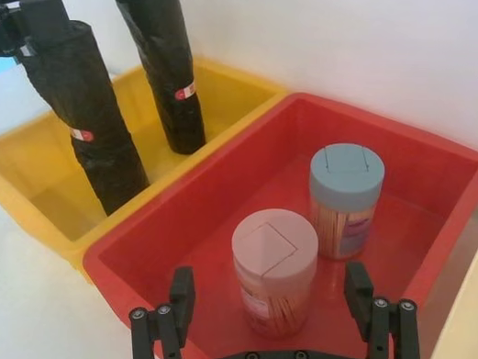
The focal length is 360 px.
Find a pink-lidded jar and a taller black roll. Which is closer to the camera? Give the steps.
Pink-lidded jar: at (275, 240), depth ≈ 20.3 cm
Taller black roll: at (149, 5), depth ≈ 27.6 cm
Compare the depths: 20.3 < 27.6
Closer to the camera: pink-lidded jar
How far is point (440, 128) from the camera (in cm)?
29.0
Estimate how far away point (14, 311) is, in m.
0.279
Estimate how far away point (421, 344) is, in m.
0.240
